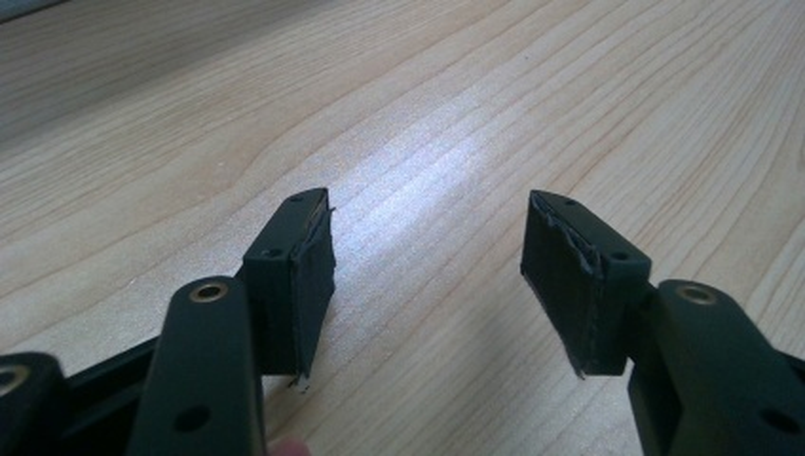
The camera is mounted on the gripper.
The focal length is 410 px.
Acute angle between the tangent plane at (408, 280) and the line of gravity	90°
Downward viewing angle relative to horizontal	65°
